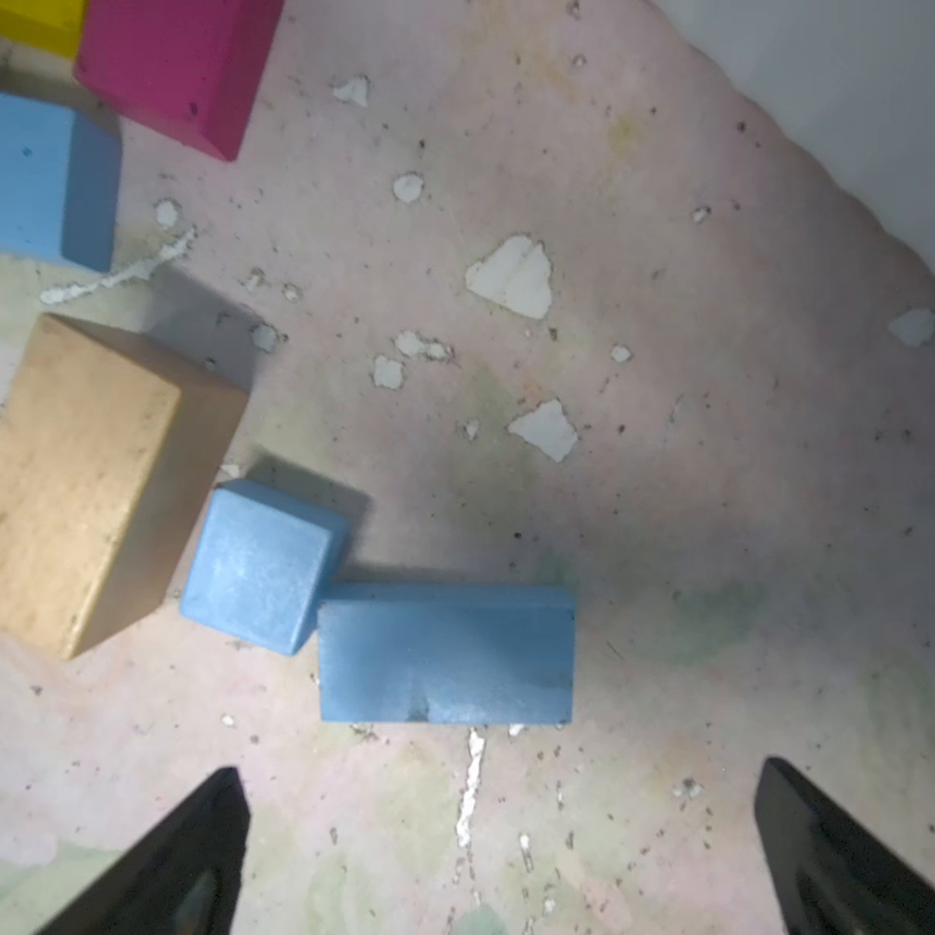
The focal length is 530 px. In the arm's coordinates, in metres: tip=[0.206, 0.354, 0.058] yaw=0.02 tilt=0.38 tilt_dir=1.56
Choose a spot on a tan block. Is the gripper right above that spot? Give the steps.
Tan block: pixel (114, 430)
Spot straight below the gripper: (491, 699)
Error right in the image ≈ -0.075 m
Error up in the image ≈ 0.060 m
Image right, in the arm's axes = (cos(yaw), sin(yaw)) = (cos(0.02), sin(0.02)) = (1.000, 0.020)
Image up, in the arm's axes = (-sin(yaw), cos(yaw)) = (-0.020, 1.000)
Move = error right × image right + error up × image up = -0.075 × (1.000, 0.020) + 0.060 × (-0.020, 1.000) = (-0.076, 0.058) m
Target = tip + move = (0.206, 0.354) + (-0.076, 0.058) = (0.130, 0.412) m
Length of the move = √((-0.076)² + 0.058²) = 0.096 m
Lined up (within 0.02 m)? 0.096 ≥ 0.02, so no
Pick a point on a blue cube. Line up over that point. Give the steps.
Blue cube: pixel (271, 540)
Spot straight below the gripper: (491, 699)
Error right in the image ≈ -0.050 m
Error up in the image ≈ 0.036 m
Image right, in the arm's axes = (cos(yaw), sin(yaw)) = (cos(0.02), sin(0.02)) = (1.000, 0.020)
Image up, in the arm's axes = (-sin(yaw), cos(yaw)) = (-0.020, 1.000)
Move = error right × image right + error up × image up = -0.050 × (1.000, 0.020) + 0.036 × (-0.020, 1.000) = (-0.051, 0.035) m
Target = tip + move = (0.206, 0.354) + (-0.051, 0.035) = (0.155, 0.389) m
Length of the move = √((-0.051)² + 0.035²) = 0.062 m
Lined up before moving (within 0.02 m)? 0.062 ≥ 0.02, so no
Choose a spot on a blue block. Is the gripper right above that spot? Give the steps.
Blue block: pixel (16, 160)
Spot straight below the gripper: (491, 699)
Error right in the image ≈ -0.101 m
Error up in the image ≈ 0.113 m
Image right, in the arm's axes = (cos(yaw), sin(yaw)) = (cos(0.02), sin(0.02)) = (1.000, 0.020)
Image up, in the arm's axes = (-sin(yaw), cos(yaw)) = (-0.020, 1.000)
Move = error right × image right + error up × image up = -0.101 × (1.000, 0.020) + 0.113 × (-0.020, 1.000) = (-0.103, 0.111) m
Target = tip + move = (0.206, 0.354) + (-0.103, 0.111) = (0.103, 0.465) m
Length of the move = √((-0.103)² + 0.111²) = 0.151 m
Lined up (within 0.02 m)? 0.151 ≥ 0.02, so no
